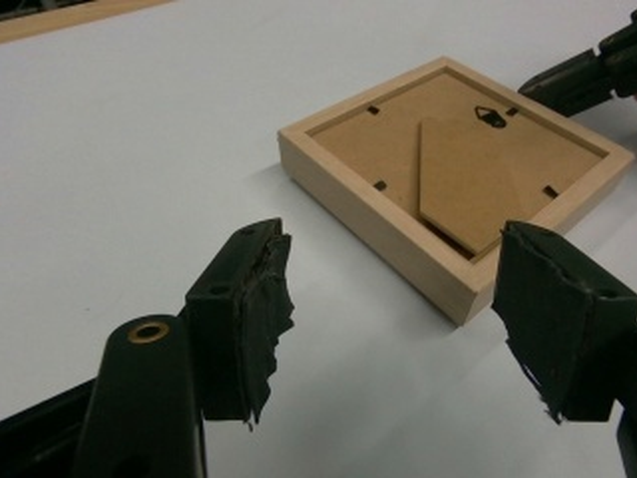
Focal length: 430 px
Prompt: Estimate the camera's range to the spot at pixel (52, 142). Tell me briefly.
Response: Maybe 25.3 cm.

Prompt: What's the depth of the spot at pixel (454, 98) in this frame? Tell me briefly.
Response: About 22.1 cm.

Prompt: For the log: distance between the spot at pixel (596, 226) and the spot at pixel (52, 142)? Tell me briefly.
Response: About 29.2 cm.

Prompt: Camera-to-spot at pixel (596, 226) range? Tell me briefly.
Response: 19.7 cm, roughly.

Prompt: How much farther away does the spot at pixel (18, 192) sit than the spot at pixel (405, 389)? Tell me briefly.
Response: Roughly 7.6 cm.

